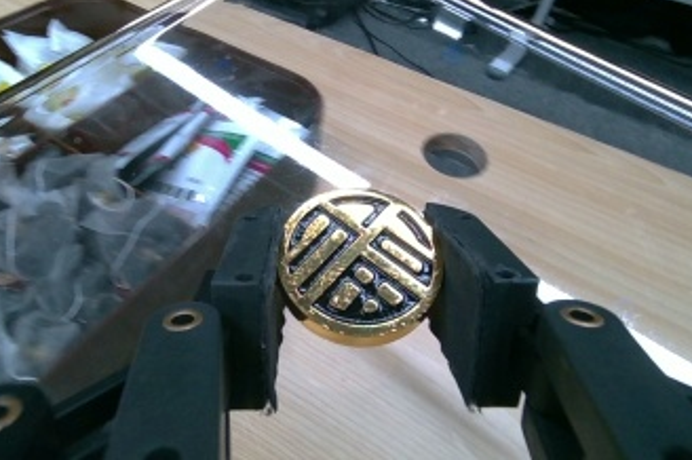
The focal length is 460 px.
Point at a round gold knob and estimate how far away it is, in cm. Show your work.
Location: (359, 254)
Edge pixels: (359, 190), (359, 345)
Size in pixels = 345 - 190 = 155 px
True size ≈ 3.2 cm
Distance from the camera = focal length · true size / size in pixels = 460 · 3.2 / 155 = 9.5 cm
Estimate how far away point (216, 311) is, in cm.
6.9
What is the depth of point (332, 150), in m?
0.350
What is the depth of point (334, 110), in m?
0.382
